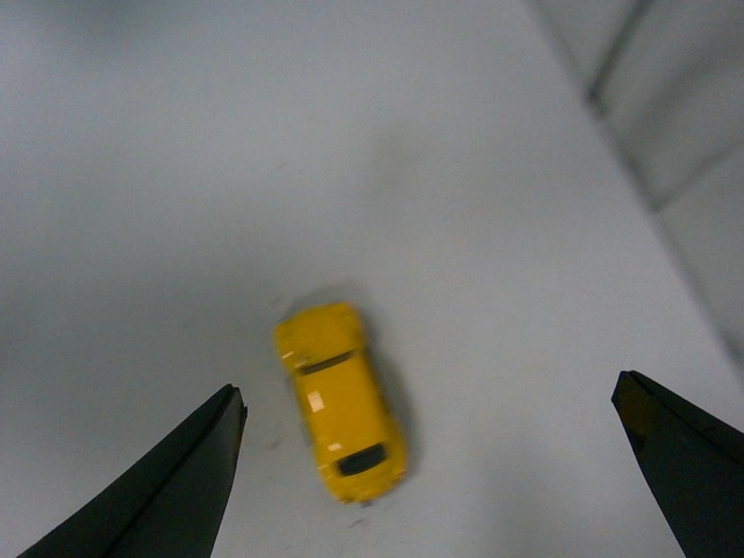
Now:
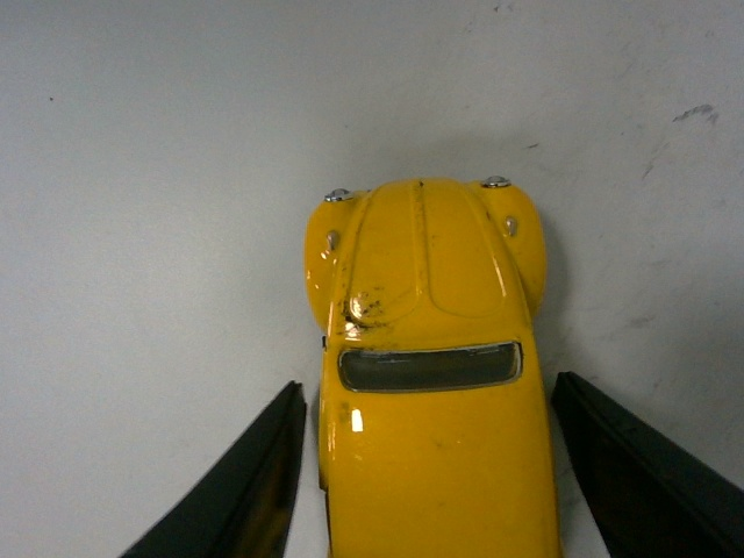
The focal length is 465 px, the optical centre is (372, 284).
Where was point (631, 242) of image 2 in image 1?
out of view
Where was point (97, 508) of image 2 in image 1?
out of view
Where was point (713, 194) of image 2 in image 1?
out of view
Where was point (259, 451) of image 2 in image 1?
on the gripper
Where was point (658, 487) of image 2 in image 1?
on the gripper
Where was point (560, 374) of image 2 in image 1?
on the gripper
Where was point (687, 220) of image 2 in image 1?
out of view
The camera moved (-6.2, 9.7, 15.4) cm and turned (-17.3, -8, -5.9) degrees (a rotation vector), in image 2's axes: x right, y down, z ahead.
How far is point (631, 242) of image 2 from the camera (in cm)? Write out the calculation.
Same point in image 1: out of view, so can't triangulate
Depth: about 10.2 cm
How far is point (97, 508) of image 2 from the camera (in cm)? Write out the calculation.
Same point in image 1: out of view, so can't triangulate
Depth: about 11.0 cm
